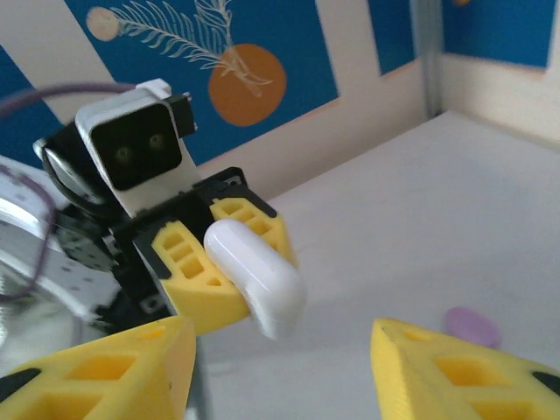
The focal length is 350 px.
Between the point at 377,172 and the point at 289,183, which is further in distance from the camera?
the point at 289,183

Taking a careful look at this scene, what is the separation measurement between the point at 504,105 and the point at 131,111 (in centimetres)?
75.9

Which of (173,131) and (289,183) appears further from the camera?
(289,183)

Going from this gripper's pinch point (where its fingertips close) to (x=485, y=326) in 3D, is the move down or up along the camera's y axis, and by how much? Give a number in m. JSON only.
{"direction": "down", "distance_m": 0.109}

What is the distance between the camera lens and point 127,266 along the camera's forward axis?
0.20m

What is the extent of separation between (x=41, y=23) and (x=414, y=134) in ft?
2.47

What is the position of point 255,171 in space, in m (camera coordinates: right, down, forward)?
(-0.054, -0.089, 0.804)

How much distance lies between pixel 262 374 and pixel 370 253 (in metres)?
0.25

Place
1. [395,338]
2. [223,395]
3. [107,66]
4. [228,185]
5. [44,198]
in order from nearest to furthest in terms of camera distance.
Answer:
[395,338] < [228,185] < [44,198] < [223,395] < [107,66]

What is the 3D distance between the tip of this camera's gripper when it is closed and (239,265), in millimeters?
53

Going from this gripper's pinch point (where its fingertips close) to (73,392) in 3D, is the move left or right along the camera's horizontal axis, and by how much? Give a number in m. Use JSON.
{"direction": "left", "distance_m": 0.036}

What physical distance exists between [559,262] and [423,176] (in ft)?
0.90

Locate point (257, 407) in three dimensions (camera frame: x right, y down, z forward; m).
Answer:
(-0.026, 0.253, 0.438)

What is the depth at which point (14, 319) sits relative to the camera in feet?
2.48

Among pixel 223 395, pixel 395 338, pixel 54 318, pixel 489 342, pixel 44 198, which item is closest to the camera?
pixel 395 338

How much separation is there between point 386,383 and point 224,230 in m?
0.09

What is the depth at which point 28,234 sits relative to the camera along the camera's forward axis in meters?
0.41

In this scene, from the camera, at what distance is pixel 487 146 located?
2.216ft

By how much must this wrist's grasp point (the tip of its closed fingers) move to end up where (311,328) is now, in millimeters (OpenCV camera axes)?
(48, 139, 406)

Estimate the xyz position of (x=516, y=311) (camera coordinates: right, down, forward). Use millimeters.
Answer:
(293, 125, 419)

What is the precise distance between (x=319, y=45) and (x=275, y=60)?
0.10 metres

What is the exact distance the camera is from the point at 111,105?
0.17 meters

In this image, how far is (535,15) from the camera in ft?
1.82

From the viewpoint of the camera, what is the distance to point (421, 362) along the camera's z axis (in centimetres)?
6.7

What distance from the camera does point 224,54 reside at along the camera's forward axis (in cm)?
66.1

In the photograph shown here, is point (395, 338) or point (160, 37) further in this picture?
point (160, 37)

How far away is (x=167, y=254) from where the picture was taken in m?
0.17
